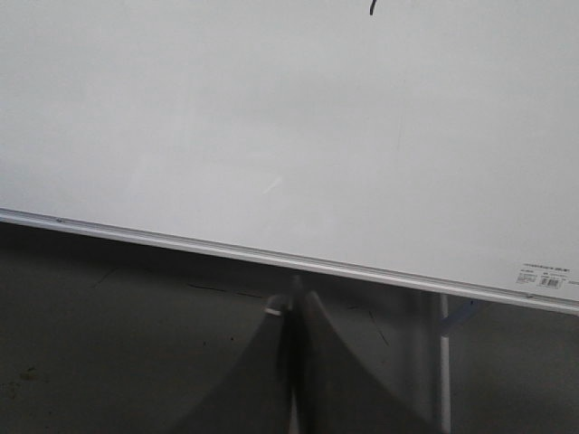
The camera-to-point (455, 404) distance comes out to 105.4 cm.
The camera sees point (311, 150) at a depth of 42.7 cm.
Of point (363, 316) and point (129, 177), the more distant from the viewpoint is point (363, 316).
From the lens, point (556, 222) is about 43.2 cm away.
